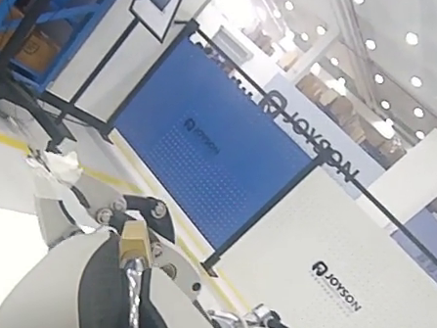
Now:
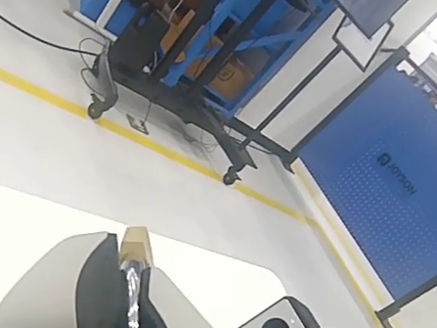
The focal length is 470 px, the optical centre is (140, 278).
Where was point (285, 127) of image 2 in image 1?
[98, 99]
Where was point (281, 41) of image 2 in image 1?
[81, 13]
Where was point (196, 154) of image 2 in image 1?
[13, 130]
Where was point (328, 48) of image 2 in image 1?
[127, 20]
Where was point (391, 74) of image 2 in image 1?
[186, 46]
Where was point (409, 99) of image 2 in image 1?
[204, 69]
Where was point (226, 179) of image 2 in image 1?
[46, 154]
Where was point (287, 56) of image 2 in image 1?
[90, 28]
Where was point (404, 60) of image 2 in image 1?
[196, 31]
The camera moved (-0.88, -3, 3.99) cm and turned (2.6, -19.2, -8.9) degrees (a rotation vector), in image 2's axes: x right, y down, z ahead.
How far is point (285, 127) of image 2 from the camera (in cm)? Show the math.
Match in image 1: (98, 99)
Lens distortion: small
Without the rotation = (98, 99) rotated by (-2.6, 19.2, 8.9) degrees = (284, 125)
Disparity in y = 125 - 127 = -2 px, too small to triangulate
Depth ≈ 369.4 cm
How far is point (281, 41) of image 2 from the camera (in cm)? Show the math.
Match in image 1: (81, 13)
Lens distortion: small
Without the rotation = (81, 13) rotated by (-2.6, 19.2, 8.9) degrees = (280, 40)
Disparity in x = 280 - 281 = -1 px, too small to triangulate
Depth ≈ 293.4 cm
